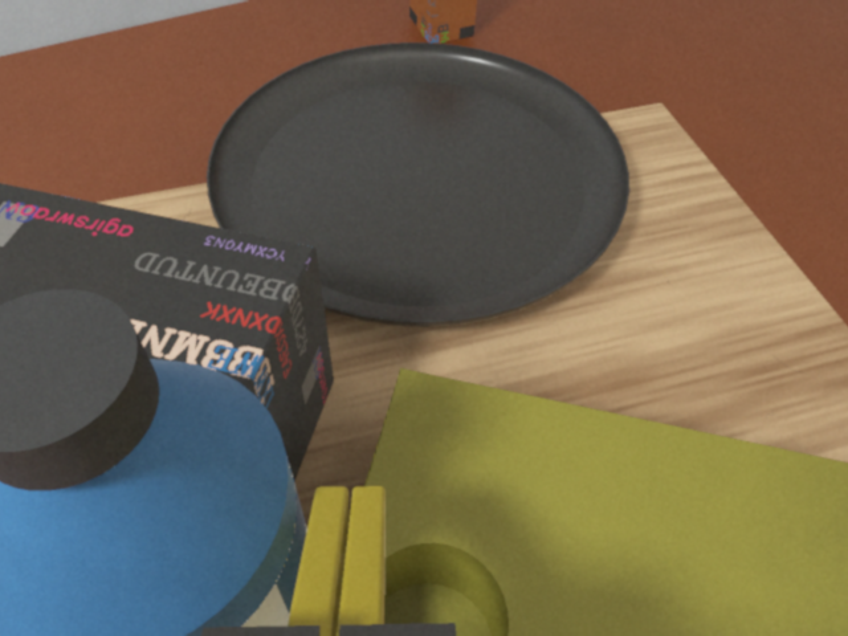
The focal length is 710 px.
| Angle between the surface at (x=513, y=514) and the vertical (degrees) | 90 |
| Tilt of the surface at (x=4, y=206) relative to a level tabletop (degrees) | 0 |
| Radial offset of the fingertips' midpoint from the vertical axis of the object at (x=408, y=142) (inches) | 8.4 |
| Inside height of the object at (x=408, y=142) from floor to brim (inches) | 0.5 |
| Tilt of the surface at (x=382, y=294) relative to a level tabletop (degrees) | 0 |
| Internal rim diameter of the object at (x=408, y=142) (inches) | 8.0 |
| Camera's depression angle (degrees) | 52 |
